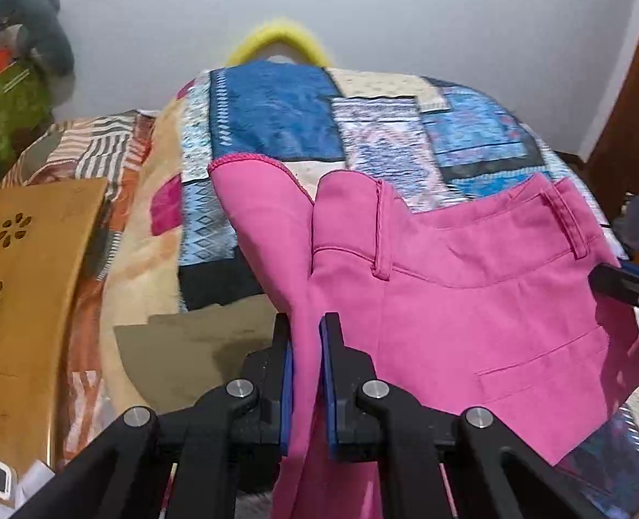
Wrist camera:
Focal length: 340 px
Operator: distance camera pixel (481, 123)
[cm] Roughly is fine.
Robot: 55
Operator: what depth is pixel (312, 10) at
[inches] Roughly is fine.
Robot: 40
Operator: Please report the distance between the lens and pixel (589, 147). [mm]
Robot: 1695
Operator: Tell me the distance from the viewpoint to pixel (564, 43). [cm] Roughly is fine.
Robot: 116
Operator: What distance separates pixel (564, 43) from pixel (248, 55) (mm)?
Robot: 1662
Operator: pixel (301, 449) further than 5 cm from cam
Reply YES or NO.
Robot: YES
